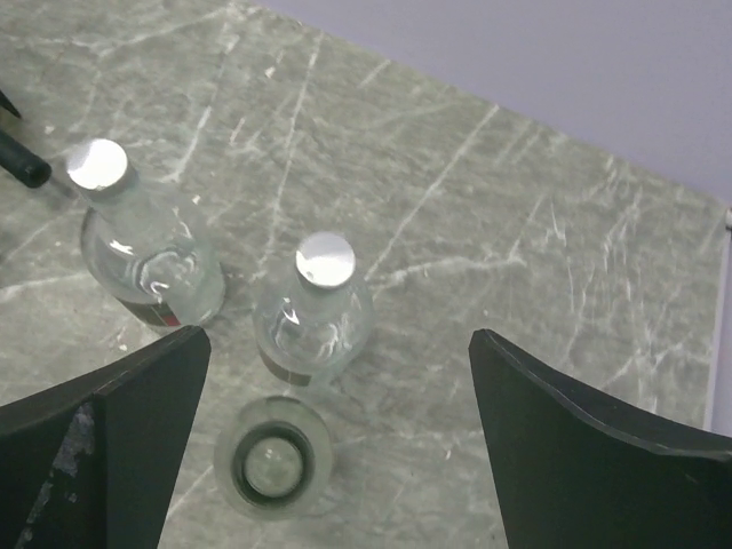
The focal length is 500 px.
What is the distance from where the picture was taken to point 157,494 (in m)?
0.112

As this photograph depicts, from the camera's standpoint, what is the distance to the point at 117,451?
3.64 inches

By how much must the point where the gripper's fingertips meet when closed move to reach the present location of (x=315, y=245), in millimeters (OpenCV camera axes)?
(-19, -34, 125)

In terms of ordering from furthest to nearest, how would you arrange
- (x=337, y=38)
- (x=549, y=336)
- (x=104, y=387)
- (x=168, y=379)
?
(x=337, y=38) → (x=549, y=336) → (x=168, y=379) → (x=104, y=387)

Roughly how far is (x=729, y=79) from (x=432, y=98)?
1.012 feet

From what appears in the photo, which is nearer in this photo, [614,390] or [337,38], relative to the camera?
[614,390]

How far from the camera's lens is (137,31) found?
22.99 inches

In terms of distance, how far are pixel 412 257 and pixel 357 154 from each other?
13.9 cm

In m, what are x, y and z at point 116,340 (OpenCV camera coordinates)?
(-0.240, 0.063, 0.468)

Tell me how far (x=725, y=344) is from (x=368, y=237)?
0.440m

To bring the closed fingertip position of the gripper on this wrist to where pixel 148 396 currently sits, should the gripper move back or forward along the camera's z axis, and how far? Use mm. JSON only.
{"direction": "back", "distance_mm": 44}

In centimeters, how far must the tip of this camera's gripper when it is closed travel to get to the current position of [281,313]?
21.0

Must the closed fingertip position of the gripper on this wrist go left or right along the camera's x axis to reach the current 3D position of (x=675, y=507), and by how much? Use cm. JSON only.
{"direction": "right", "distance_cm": 4.3}

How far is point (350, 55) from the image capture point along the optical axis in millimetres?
625

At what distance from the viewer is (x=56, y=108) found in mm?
535

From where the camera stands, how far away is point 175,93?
566 mm

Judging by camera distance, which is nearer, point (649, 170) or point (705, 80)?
point (705, 80)

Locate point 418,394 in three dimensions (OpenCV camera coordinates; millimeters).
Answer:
(52, 120, 502)

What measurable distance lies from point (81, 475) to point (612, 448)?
8.2 cm

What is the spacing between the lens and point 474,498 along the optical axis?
47.9cm

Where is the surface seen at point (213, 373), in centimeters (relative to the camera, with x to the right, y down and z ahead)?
(-14.7, 9.5, 47.5)

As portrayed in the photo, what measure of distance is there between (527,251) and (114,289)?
43.2cm

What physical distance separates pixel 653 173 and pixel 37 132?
2.422ft

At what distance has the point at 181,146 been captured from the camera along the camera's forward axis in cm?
54.5

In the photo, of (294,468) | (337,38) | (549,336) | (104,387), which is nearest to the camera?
(104,387)

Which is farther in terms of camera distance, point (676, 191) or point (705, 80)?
point (676, 191)

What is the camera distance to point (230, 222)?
0.526m
